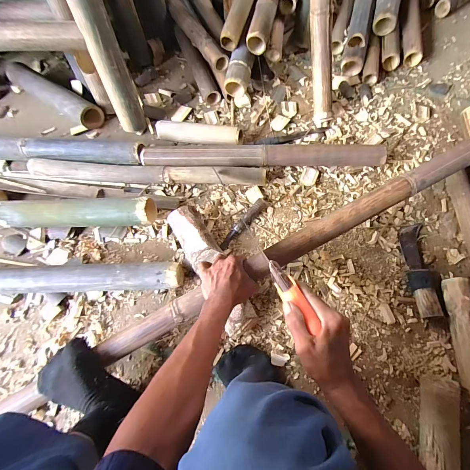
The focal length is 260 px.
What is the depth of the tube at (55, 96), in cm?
82.5
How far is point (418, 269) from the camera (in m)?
0.61
